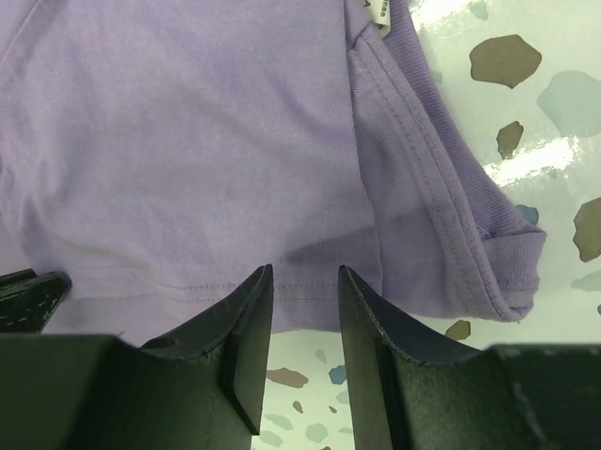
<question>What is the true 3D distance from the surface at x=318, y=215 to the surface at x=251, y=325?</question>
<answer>66 mm</answer>
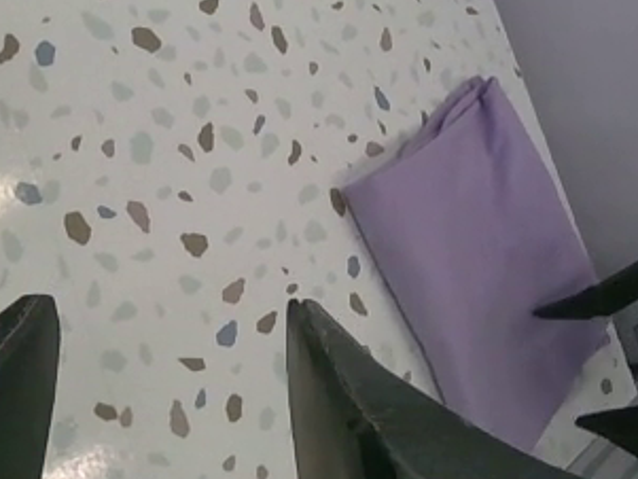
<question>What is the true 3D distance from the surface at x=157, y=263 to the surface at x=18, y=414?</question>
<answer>360 mm</answer>
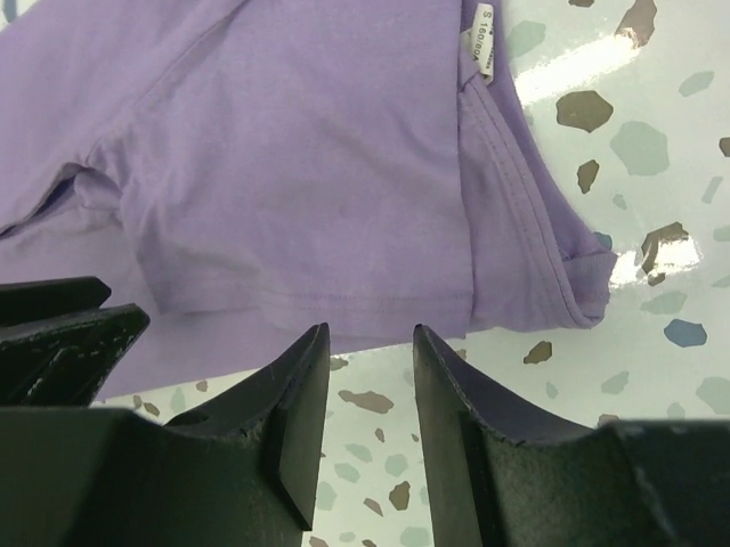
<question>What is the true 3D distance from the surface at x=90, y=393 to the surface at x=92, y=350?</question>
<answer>20 mm</answer>
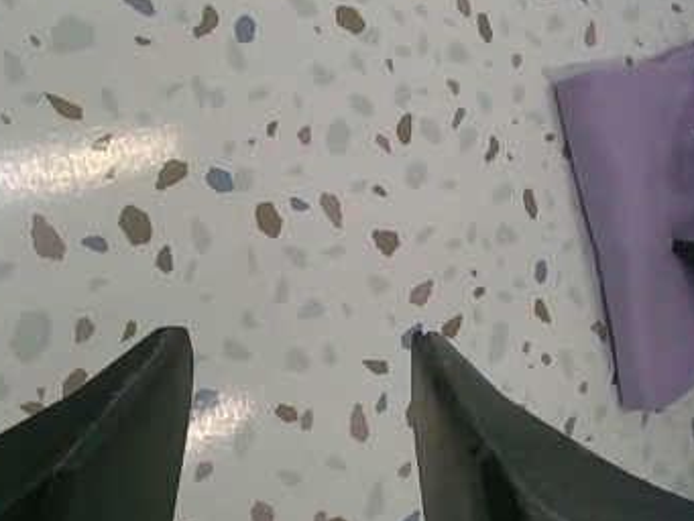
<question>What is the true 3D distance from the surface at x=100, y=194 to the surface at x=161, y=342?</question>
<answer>239 mm</answer>
